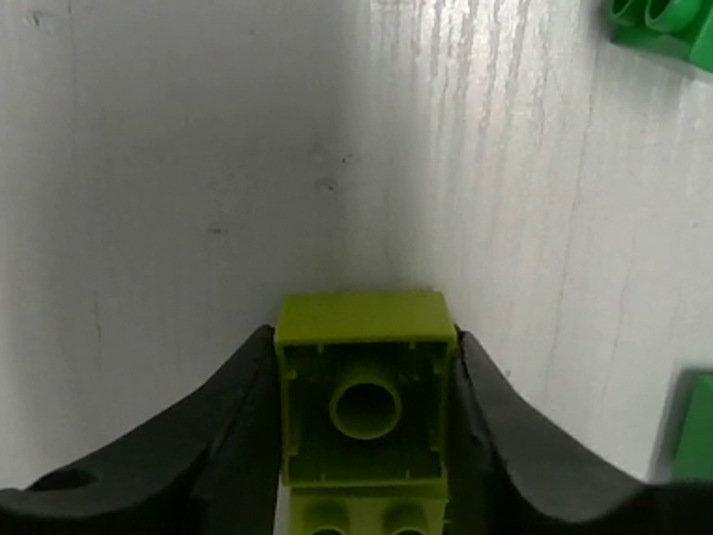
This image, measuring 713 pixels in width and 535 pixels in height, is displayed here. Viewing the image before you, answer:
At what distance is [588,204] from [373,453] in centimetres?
6.5

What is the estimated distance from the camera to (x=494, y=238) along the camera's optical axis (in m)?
0.15

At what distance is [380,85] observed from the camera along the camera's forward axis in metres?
0.14

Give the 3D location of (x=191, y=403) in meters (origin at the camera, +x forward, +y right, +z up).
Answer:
(0.103, -0.023, -0.019)

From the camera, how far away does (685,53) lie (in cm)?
10.6

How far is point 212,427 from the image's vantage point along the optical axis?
0.310 feet

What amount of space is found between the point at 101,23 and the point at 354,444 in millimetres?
88

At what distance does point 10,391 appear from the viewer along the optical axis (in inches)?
6.11

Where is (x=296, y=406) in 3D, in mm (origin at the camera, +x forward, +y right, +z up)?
(137, -11, -26)

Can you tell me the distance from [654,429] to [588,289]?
4.1cm

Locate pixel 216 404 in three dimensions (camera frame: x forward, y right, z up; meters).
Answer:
(0.102, -0.019, -0.019)

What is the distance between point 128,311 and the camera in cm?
15.0

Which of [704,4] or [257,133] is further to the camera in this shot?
[257,133]

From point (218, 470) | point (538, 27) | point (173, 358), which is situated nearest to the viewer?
point (218, 470)

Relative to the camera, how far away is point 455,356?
0.419 feet

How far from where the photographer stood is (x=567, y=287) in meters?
0.15

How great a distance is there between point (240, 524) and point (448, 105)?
0.08m

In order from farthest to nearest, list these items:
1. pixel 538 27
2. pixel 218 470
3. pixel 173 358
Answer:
pixel 173 358 → pixel 538 27 → pixel 218 470

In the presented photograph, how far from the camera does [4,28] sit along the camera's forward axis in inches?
5.10

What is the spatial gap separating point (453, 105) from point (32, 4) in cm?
7.6

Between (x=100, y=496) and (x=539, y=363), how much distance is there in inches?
4.35

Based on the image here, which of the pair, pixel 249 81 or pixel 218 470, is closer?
pixel 218 470
